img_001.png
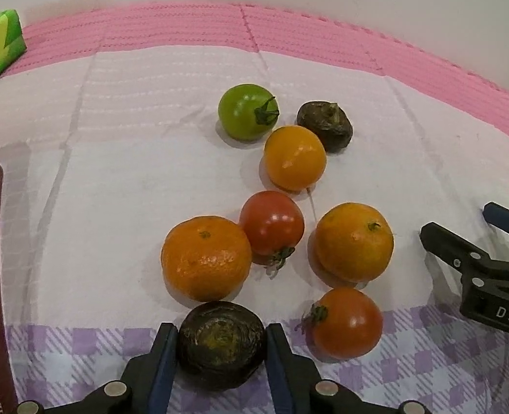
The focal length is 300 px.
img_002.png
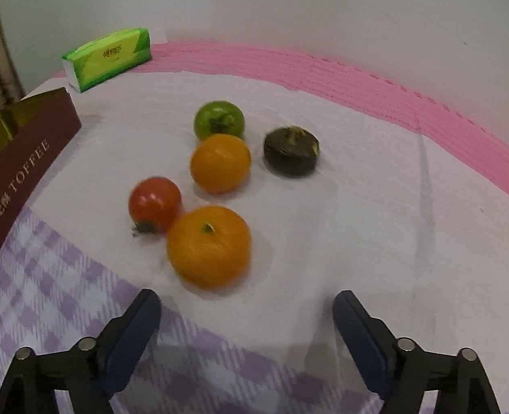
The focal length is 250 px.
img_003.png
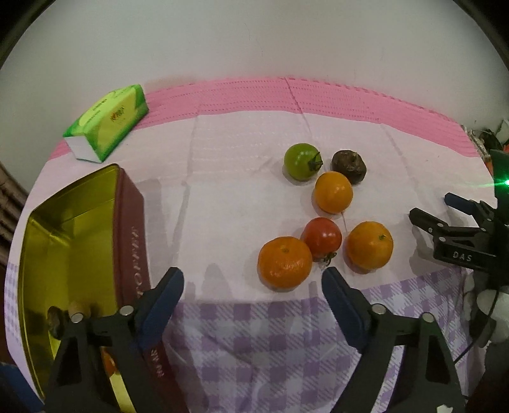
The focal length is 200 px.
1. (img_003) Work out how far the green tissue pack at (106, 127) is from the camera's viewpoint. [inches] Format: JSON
{"value_in": 8.1}
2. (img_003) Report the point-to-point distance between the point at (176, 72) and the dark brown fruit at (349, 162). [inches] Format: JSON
{"value_in": 14.7}
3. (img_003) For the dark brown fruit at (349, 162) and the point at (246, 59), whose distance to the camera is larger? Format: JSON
{"value": "point at (246, 59)"}
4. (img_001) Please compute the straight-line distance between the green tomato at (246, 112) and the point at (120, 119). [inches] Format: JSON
{"value_in": 3.5}
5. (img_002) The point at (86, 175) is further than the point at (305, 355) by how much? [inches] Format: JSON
{"value_in": 2.7}
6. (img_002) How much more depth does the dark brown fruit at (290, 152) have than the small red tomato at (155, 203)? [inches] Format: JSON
{"value_in": 1.4}
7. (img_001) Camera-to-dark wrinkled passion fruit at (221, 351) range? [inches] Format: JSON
{"value_in": 4.0}
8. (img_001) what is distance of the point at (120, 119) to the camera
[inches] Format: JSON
{"value_in": 7.4}
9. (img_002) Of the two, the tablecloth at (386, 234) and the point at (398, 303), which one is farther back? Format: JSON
{"value": "tablecloth at (386, 234)"}
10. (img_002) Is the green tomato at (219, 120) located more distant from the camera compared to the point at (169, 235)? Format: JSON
{"value": true}
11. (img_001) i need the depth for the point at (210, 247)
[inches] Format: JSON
{"value_in": 4.6}
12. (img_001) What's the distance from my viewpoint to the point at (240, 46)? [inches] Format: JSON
{"value_in": 10.6}
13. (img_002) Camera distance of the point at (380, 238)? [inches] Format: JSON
{"value_in": 5.6}
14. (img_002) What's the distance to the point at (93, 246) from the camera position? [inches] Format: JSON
{"value_in": 5.1}
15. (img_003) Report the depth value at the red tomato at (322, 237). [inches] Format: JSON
{"value_in": 5.4}
